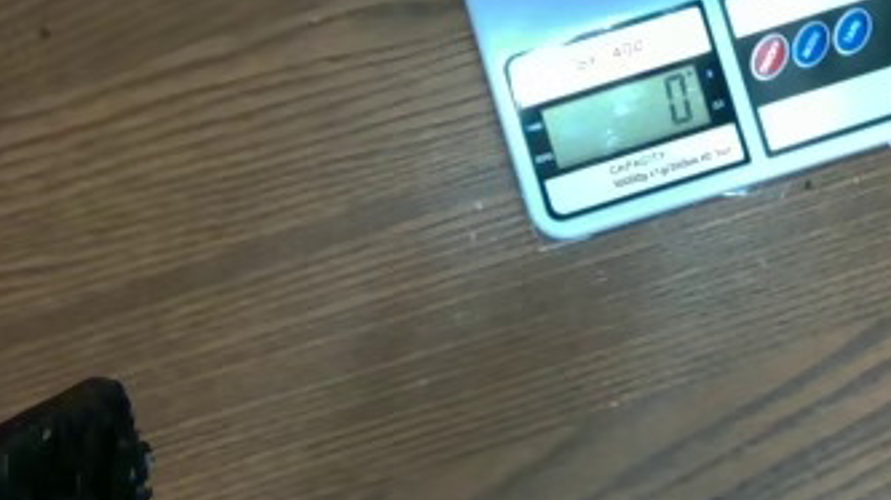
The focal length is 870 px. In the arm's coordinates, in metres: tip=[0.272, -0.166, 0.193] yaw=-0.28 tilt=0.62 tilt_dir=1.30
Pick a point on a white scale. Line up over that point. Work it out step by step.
White scale: pixel (715, 28)
Spot straight below the gripper: (566, 319)
Gap right in the image ≈ 0.048 m
Gap up in the image ≈ 0.095 m
Image right, in the arm's axes = (cos(yaw), sin(yaw)) = (cos(-0.28), sin(-0.28)) = (0.961, -0.276)
Image up, in the arm's axes = (-sin(yaw), cos(yaw)) = (0.276, 0.961)
Move = gap right × image right + gap up × image up = 0.048 × (0.961, -0.276) + 0.095 × (0.276, 0.961) = (0.072, 0.078) m
New position = tip + move = (0.272, -0.166) + (0.072, 0.078) = (0.344, -0.088) m
Length of the move = √(0.072² + 0.078²) = 0.106 m
Lined up already (within 0.02 m)? 0.106 ≥ 0.02, so no
